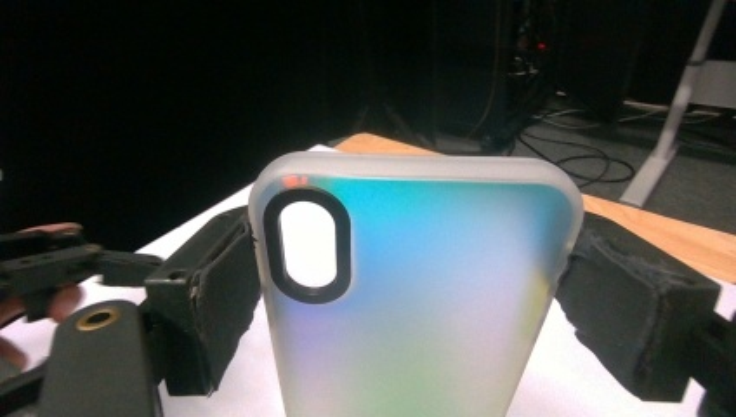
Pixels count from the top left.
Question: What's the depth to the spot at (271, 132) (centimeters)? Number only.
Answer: 135.2

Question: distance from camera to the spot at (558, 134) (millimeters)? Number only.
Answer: 1776

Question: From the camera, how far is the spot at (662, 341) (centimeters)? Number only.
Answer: 6.5

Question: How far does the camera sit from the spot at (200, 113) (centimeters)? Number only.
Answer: 111.8

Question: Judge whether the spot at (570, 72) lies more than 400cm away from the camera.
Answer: Nope

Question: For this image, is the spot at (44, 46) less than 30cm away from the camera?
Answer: Nope

